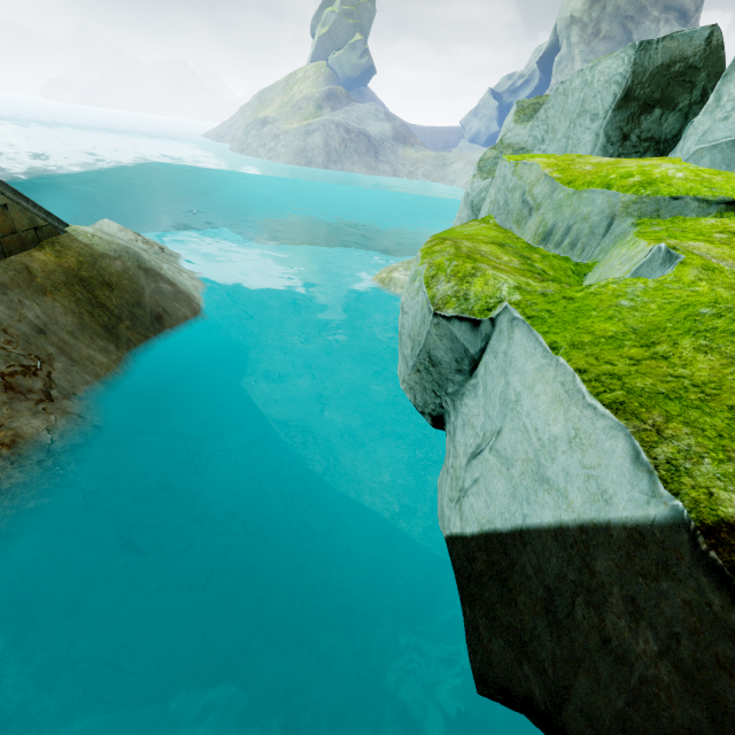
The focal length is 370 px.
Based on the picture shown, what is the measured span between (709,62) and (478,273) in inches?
223

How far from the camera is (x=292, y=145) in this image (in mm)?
38656

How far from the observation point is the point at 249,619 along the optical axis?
332cm

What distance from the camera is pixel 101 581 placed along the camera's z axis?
3266 millimetres

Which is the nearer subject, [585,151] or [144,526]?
[144,526]

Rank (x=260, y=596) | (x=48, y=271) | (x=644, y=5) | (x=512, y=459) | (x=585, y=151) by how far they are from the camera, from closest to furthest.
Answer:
(x=512, y=459)
(x=260, y=596)
(x=48, y=271)
(x=585, y=151)
(x=644, y=5)

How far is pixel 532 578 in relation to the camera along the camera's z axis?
6.06ft

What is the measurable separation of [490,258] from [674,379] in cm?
186

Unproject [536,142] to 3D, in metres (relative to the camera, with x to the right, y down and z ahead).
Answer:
(2.95, -3.91, 6.40)

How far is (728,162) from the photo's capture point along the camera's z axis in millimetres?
3531

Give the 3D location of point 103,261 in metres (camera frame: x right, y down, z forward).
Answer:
(-4.14, -1.67, 5.77)

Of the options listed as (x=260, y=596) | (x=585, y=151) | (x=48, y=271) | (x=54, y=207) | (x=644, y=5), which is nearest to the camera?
(x=260, y=596)

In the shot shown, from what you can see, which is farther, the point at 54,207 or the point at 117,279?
the point at 54,207

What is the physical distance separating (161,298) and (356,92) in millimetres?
67329

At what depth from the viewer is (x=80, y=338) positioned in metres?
5.04

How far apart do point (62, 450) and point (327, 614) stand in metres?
3.35

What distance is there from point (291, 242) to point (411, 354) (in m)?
31.8

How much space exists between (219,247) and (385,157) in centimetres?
3592

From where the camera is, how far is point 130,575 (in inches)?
131

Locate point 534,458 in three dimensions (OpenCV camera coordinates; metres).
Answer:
(0.85, 0.47, 1.88)

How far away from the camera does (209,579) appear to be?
349 centimetres

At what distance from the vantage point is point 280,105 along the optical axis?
55.0 meters

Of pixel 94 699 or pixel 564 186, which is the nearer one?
pixel 94 699
